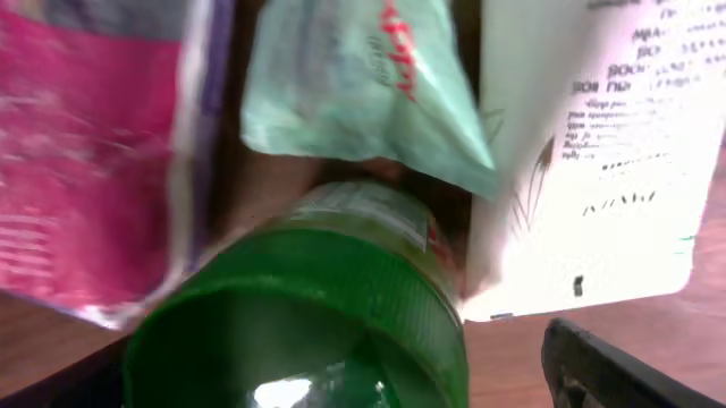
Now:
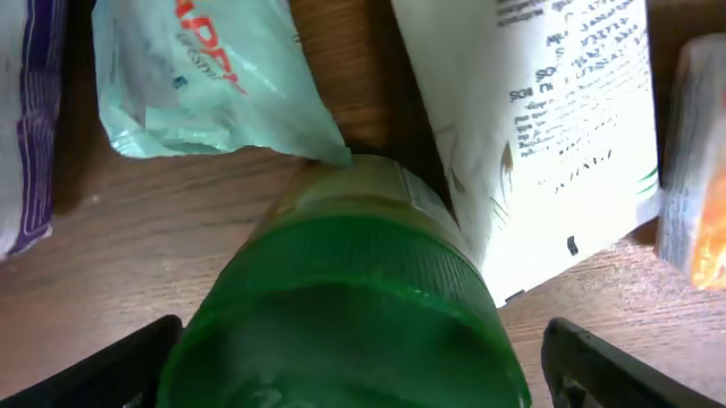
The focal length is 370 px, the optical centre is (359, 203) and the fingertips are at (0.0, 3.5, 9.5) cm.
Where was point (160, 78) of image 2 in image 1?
[335, 78]
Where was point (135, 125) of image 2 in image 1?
[293, 121]
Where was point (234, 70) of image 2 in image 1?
[412, 75]
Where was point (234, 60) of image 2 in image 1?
[414, 64]
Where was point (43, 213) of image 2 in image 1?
[202, 243]
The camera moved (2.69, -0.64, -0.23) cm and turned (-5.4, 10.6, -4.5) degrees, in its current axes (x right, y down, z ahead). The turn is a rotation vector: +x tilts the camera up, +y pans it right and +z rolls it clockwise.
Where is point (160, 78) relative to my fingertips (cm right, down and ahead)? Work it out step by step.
Same point in image 1: (335, 78)
Lens distortion: small
With the camera's turn undone = (335, 78) rotated by (5.4, -10.6, 4.5) degrees = (274, 29)
Disparity in x = 274 - 160 = 114 px
Pixels from centre = 274 - 359 = -85 px
Depth = (focal length × move right - pixels from centre × move ahead) / disparity = (370 × 2.69 - (-85) × (-0.23)) / 114 = (995.3 - 19.55) / 114 = 975.75 / 114 = 8.6 cm
Right of the camera = (x - centre x) × depth / focal length = (160 - 359) × 8.6 / 370 = -4.6 cm
Down from the camera = (y - centre y) × depth / focal length = (78 - 203) × 8.6 / 370 = -2.9 cm
Offset = (right, down, depth) - fingertips = (-4.6, -2.9, 8.6) - (0.0, 3.5, 9.5) = (-4.6, -6.4, -0.9) cm
Is that point where the fingertips would close? no
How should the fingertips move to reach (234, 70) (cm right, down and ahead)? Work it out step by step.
Same point in image 1: (412, 75)
Lens distortion: small
With the camera's turn undone = (412, 75) rotated by (5.4, -10.6, 4.5) degrees = (355, 38)
Disparity in x = 355 - 234 = 121 px
Pixels from centre = 355 - 359 = -4 px
Depth = (focal length × move right - pixels from centre × move ahead) / disparity = (370 × 2.69 - (-4) × (-0.23)) / 121 = (995.3 - 0.92) / 121 = 994.38 / 121 = 8.2 cm
Right of the camera = (x - centre x) × depth / focal length = (234 - 359) × 8.2 / 370 = -2.8 cm
Down from the camera = (y - centre y) × depth / focal length = (70 - 203) × 8.2 / 370 = -2.9 cm
Offset = (right, down, depth) - fingertips = (-2.8, -2.9, 8.2) - (0.0, 3.5, 9.5) = (-2.8, -6.4, -1.3) cm
Is that point where the fingertips would close? no
